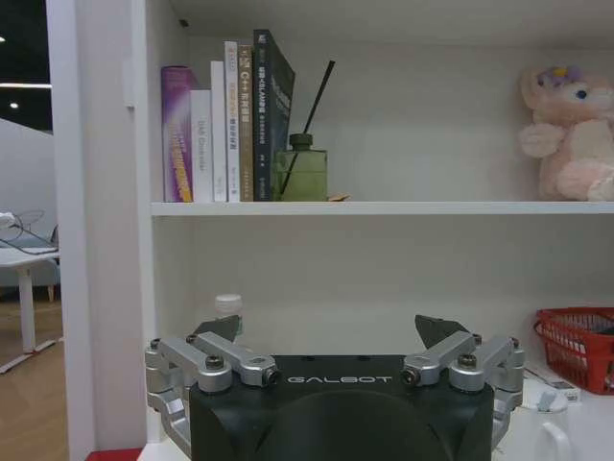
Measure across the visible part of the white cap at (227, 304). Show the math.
Physical size ~ 4.0 cm
Endpoints: (215, 304), (242, 304)
Size in the image = 242 - 215 = 27 px
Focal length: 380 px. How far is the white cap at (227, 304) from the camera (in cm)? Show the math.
Depth = focal length * physical size / size in the image = 380 * 4.0 / 27 = 56.3 cm
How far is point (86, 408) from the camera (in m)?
0.771
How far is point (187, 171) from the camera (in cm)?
57.9
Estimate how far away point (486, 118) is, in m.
0.790
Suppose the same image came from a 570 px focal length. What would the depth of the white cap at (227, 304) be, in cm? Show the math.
Depth = focal length * physical size / size in the image = 570 * 4.0 / 27 = 84.4 cm
